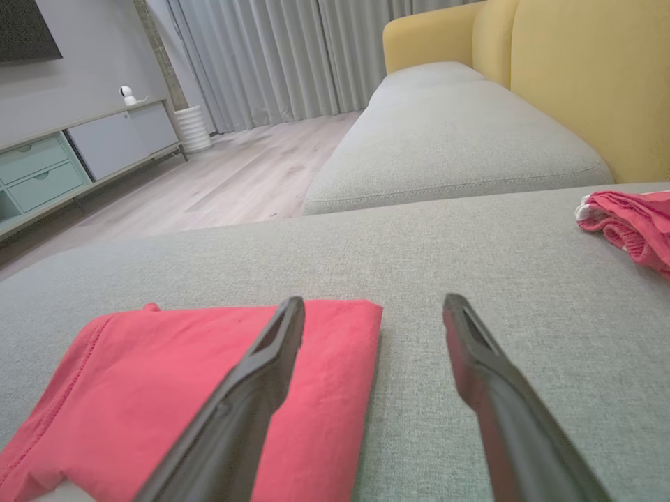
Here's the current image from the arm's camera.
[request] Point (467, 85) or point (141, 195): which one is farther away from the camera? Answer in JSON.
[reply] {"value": "point (141, 195)"}
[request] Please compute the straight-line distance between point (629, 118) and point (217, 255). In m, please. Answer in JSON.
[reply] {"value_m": 0.64}
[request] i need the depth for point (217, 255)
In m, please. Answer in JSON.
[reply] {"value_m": 0.40}
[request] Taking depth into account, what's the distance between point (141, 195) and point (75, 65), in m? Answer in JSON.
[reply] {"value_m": 0.98}
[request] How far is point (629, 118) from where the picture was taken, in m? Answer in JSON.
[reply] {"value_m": 0.50}
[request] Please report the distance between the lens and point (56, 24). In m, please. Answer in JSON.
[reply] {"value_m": 2.36}
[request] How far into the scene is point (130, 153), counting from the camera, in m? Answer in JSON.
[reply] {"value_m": 2.52}
